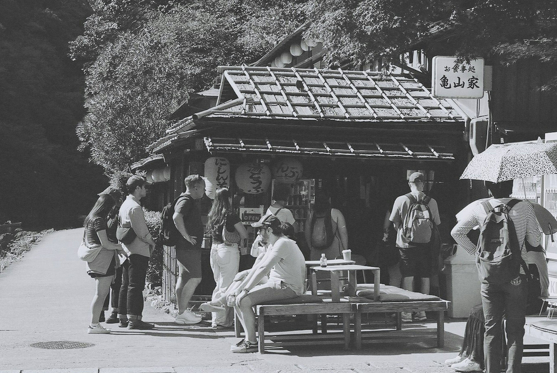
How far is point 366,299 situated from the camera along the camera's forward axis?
8.50 meters

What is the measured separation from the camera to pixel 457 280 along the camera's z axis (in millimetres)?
10397

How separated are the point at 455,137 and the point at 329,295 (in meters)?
3.81

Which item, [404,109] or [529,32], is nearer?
[529,32]

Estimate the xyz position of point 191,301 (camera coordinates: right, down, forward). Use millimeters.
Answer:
(-1239, 1637, 10601)

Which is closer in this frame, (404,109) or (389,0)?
(389,0)

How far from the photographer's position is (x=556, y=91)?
10.3 meters

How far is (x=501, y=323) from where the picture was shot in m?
6.17

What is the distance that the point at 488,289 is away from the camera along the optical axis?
6.11 metres

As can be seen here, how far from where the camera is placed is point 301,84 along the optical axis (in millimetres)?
12235

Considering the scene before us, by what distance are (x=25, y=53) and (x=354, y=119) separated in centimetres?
4227

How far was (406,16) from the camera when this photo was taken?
9177mm

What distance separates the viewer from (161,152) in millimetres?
13708

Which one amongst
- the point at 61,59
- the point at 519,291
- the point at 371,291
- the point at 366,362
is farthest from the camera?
the point at 61,59

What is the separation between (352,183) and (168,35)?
17631 mm

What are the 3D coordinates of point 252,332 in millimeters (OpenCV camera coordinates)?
(-281, 1583, 8087)

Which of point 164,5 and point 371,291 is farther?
point 164,5

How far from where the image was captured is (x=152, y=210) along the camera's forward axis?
23.0 m

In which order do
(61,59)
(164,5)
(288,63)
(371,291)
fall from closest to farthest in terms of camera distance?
(371,291), (288,63), (164,5), (61,59)

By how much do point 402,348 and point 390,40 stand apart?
3724 millimetres

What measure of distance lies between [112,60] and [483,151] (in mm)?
21244

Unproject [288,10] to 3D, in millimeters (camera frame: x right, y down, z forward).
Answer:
(404, -7039, 30055)

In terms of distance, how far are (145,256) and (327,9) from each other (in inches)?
161
